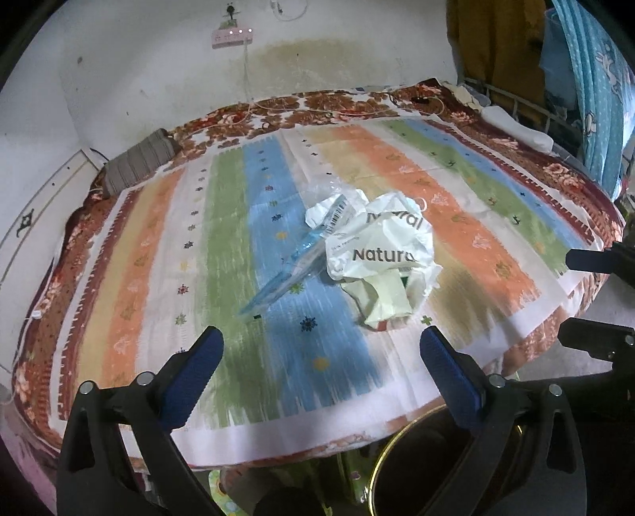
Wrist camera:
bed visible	Yes.
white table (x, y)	White table not found.
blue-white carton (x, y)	Not in frame.
